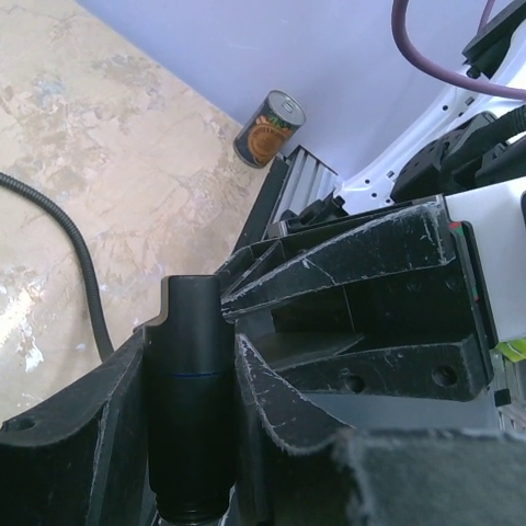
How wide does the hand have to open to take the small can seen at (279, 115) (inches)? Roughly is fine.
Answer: ~3 inches.
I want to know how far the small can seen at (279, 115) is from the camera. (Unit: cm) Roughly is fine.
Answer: ~66 centimetres.
